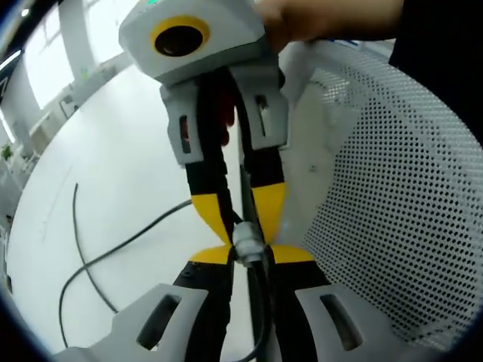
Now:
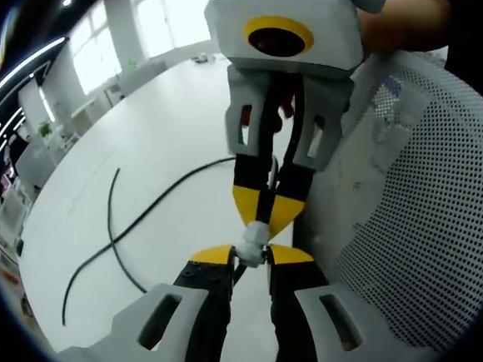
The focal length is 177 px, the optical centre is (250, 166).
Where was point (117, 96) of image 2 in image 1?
[71, 107]
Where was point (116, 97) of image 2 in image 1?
[70, 108]
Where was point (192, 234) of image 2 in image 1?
[153, 238]
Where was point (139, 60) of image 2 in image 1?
[90, 66]
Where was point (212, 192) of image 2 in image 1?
[165, 197]
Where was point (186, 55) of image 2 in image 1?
hidden
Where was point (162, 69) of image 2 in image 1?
[113, 74]
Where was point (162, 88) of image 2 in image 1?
[113, 95]
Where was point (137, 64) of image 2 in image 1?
[89, 71]
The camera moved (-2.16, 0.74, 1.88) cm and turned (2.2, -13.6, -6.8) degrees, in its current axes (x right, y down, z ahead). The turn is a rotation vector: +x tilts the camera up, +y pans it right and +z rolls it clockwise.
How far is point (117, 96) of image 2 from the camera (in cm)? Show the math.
In image 1: (71, 107)
Lens distortion: too large to triangulate
Estimated depth ≈ 229.0 cm
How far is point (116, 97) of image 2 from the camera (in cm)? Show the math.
In image 1: (70, 108)
Lens distortion: too large to triangulate
Estimated depth ≈ 229.5 cm
